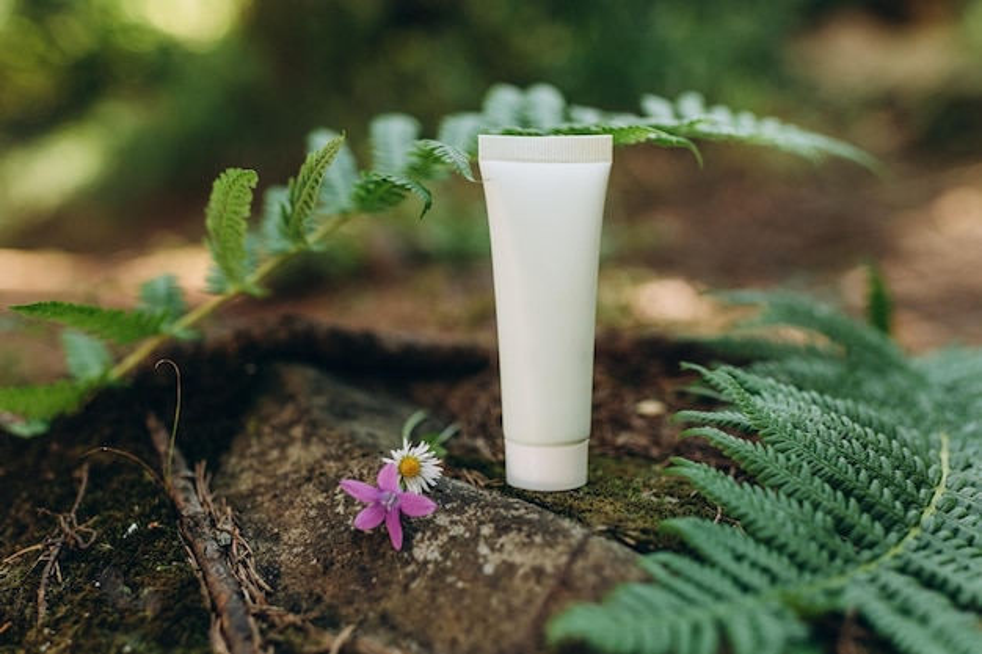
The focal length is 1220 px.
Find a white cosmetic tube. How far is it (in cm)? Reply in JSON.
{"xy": [545, 298], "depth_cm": 37.4}
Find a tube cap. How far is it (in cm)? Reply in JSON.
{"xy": [546, 466], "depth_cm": 38.7}
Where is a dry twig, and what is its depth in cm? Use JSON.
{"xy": [63, 540], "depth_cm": 39.8}
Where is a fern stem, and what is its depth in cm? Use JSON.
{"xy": [225, 298], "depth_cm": 46.1}
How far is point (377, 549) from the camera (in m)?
0.367
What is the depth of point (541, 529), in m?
0.357
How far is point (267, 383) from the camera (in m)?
0.475
